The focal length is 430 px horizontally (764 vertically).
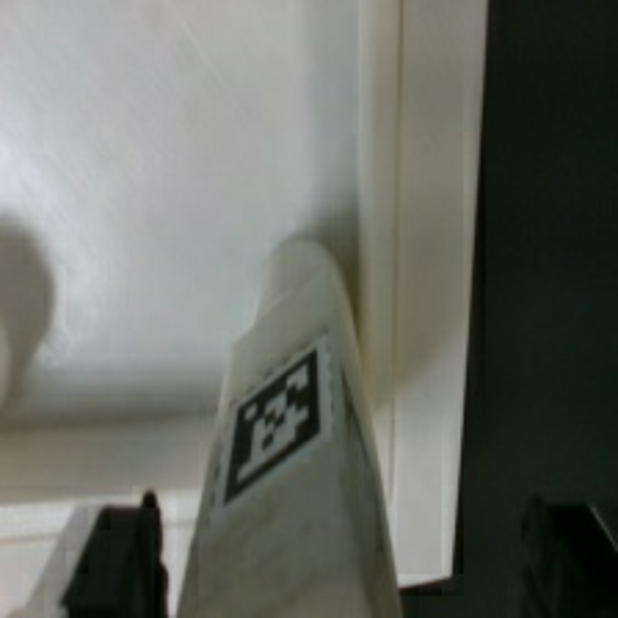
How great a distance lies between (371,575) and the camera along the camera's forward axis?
6.4 centimetres

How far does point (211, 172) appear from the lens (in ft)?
0.445

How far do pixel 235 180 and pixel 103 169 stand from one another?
40 mm

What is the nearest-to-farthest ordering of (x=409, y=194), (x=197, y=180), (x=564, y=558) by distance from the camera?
1. (x=564, y=558)
2. (x=409, y=194)
3. (x=197, y=180)

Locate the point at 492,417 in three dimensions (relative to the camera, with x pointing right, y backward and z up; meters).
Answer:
(0.066, -0.161, -0.024)

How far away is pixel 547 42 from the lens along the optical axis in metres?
0.134

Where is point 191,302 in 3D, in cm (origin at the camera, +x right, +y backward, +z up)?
(-4.0, -14.4, 0.0)

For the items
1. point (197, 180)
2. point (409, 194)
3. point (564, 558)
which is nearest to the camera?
point (564, 558)

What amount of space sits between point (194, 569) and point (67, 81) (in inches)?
3.83

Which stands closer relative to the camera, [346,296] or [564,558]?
[564,558]

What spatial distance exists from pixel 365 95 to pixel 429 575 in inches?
3.45

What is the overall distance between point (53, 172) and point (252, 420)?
0.090 m

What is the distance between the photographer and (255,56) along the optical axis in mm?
129

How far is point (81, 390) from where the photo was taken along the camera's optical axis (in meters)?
0.149

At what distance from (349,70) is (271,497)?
8.2cm

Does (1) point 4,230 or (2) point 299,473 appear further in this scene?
(1) point 4,230

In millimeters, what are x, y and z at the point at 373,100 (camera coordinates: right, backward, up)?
(15, -108, 28)

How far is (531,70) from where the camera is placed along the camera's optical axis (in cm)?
13.5

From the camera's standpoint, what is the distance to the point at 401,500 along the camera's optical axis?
0.440 ft

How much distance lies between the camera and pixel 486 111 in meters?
0.137

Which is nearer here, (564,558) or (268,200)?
(564,558)

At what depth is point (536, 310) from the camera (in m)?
0.153

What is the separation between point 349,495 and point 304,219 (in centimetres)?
7.8
